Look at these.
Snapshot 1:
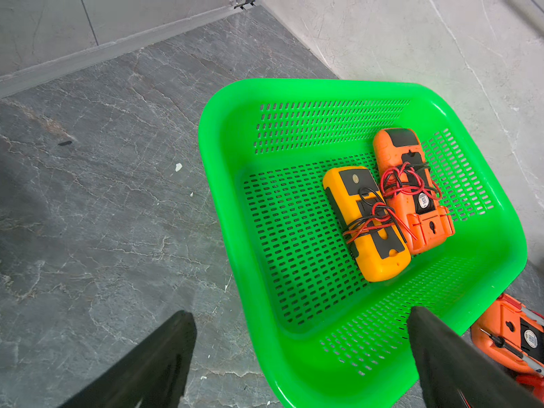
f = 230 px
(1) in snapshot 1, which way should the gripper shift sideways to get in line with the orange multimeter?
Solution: Right.
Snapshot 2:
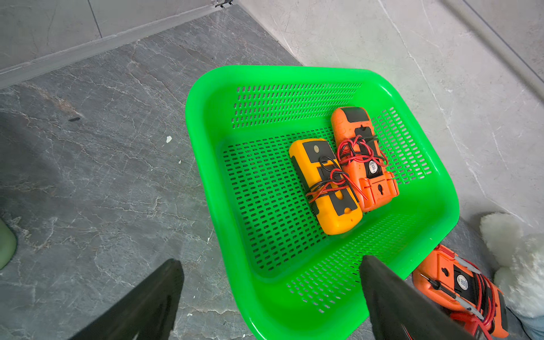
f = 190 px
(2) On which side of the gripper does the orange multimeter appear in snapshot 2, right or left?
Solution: Right.
